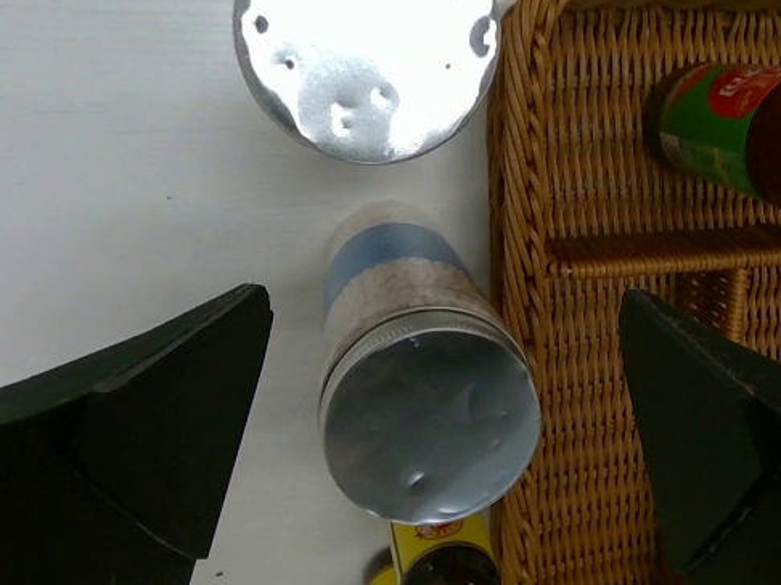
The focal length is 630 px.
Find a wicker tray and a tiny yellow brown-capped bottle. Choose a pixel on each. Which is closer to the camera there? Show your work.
Wicker tray: at (592, 224), depth ≈ 31.2 cm
Tiny yellow brown-capped bottle: at (449, 571), depth ≈ 21.7 cm
Compare the depths: 21.7 < 31.2
Closer to the camera: tiny yellow brown-capped bottle
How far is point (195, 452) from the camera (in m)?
0.111
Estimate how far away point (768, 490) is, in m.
0.076
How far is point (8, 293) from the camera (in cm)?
27.1
